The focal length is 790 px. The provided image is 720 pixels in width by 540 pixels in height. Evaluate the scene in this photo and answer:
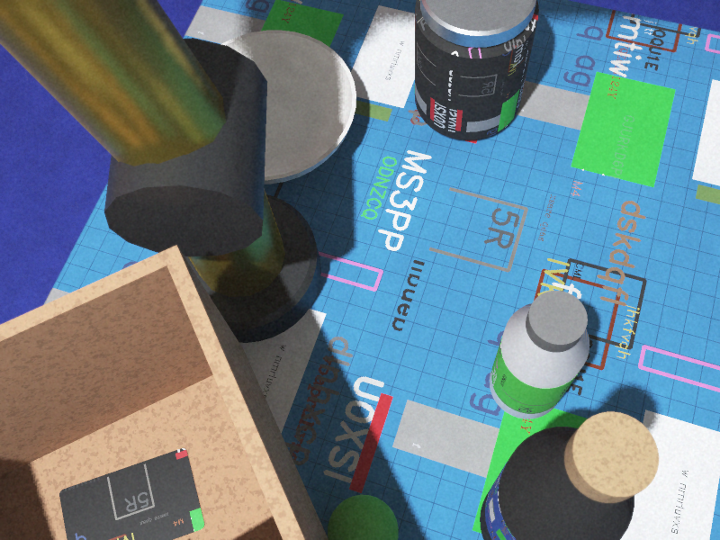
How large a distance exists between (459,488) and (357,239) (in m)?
0.189

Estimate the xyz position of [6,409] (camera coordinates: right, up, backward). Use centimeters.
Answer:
(-19.8, -7.9, -44.2)

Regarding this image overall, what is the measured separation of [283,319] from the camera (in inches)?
20.85

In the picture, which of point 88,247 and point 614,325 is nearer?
point 614,325

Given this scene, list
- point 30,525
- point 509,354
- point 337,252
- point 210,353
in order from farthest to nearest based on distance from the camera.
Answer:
point 337,252, point 30,525, point 509,354, point 210,353

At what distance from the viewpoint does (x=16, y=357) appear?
39.8 centimetres

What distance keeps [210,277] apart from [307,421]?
0.116 m

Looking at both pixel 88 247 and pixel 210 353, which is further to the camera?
pixel 88 247

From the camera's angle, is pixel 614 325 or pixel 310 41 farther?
pixel 310 41

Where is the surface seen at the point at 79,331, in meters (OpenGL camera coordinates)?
(-0.144, -0.032, -0.404)

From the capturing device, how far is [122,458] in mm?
520

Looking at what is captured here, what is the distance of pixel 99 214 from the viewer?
598 millimetres

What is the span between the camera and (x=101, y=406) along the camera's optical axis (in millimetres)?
497

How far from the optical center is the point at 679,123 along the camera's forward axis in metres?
0.599

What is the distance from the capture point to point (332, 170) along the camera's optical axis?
601 millimetres

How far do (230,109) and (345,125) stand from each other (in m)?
0.201

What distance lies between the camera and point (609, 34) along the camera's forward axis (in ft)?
2.088

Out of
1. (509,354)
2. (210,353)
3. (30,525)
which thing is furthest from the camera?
(30,525)

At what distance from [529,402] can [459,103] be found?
21.6 cm

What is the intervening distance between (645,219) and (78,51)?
0.416m

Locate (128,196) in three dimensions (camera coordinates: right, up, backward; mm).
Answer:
(-110, 35, -373)

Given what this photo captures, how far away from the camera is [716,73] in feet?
2.019

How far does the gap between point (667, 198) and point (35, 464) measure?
0.478 metres
